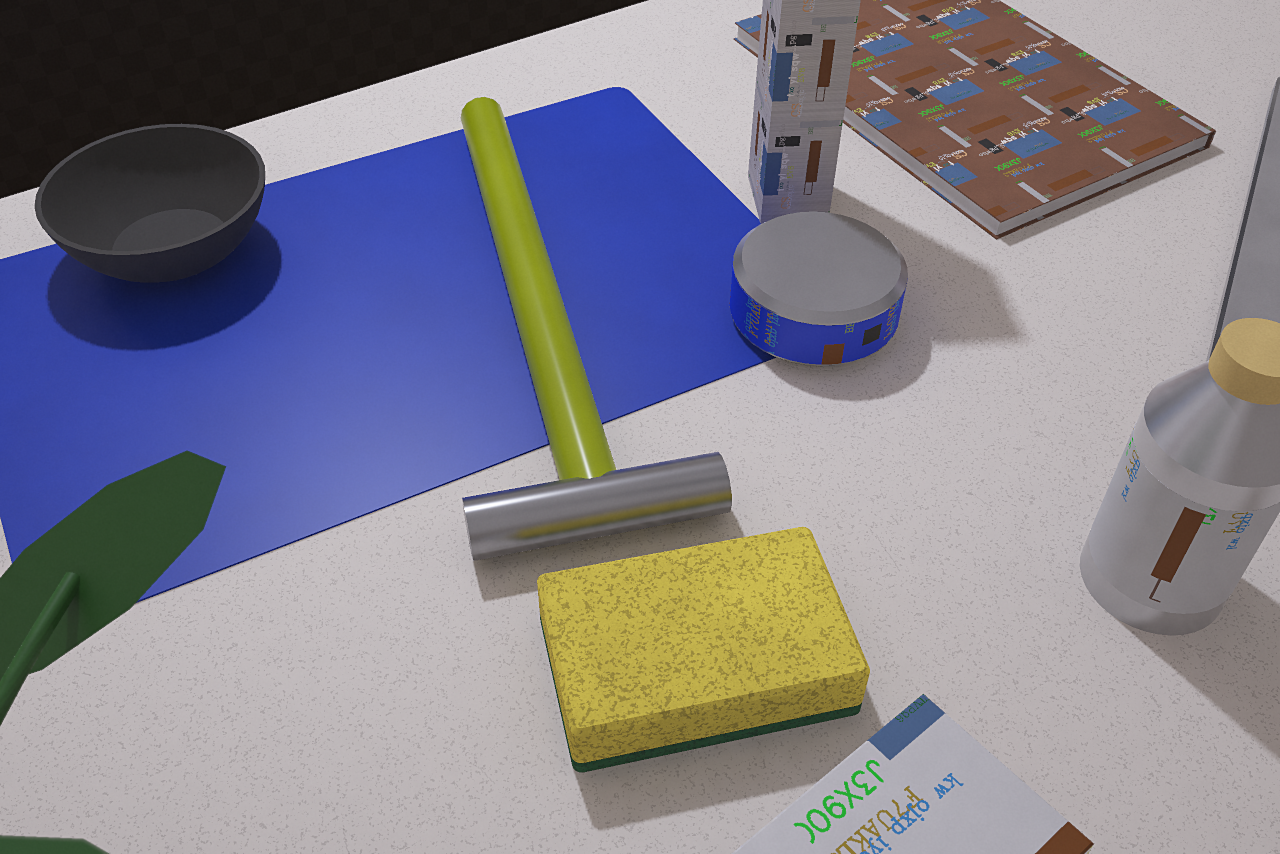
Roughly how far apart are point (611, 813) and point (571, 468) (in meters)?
0.147

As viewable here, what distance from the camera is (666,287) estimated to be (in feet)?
2.121

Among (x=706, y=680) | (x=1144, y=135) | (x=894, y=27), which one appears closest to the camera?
(x=706, y=680)

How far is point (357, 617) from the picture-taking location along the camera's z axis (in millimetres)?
504

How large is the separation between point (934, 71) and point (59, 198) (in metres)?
0.508

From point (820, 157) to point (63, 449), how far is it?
396 mm

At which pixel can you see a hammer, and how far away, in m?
[564, 394], 0.555 m

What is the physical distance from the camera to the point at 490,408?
585mm

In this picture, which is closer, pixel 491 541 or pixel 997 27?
pixel 491 541

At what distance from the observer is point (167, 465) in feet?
0.804

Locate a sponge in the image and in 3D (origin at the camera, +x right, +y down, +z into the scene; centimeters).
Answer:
(698, 647), at (2.2, 8.1, 46.1)

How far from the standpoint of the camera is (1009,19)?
2.691ft

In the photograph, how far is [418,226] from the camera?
680 mm

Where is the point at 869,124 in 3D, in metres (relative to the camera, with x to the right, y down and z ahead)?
(0.135, -0.177, 0.735)

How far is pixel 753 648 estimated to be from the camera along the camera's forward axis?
18.16 inches

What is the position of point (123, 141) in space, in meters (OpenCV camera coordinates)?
(-0.275, -0.152, 0.668)

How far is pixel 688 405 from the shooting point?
589mm

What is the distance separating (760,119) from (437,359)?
0.706ft

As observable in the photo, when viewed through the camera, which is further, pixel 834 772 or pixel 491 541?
pixel 491 541
